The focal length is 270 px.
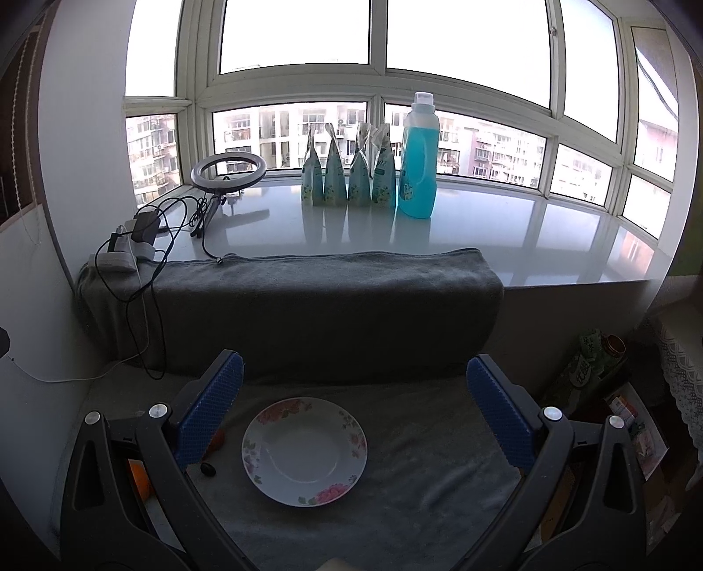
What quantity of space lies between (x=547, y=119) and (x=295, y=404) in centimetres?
144.4

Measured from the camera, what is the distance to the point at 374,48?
74.3 centimetres

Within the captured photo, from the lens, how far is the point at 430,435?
36.1 centimetres

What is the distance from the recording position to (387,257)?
0.439 meters

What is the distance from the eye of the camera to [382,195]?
68.7cm

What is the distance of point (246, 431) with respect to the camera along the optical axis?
13.02 inches

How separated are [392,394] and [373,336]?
0.385 ft

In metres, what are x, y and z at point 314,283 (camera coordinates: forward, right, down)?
(0.378, -0.053, 0.008)

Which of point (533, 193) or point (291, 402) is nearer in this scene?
point (291, 402)

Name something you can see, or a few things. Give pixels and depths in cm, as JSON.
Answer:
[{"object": "white plate", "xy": [304, 451], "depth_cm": 33.7}]

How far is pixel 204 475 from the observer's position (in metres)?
0.279

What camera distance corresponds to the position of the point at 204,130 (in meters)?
0.860

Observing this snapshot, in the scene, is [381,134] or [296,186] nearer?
[381,134]

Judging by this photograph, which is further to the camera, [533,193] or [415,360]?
[533,193]

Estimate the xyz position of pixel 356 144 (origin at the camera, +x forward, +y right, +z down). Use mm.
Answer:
(645, 9, -346)

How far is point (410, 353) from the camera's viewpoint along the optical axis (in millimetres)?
437

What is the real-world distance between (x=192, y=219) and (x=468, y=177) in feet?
3.564

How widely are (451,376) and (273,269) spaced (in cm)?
37.1
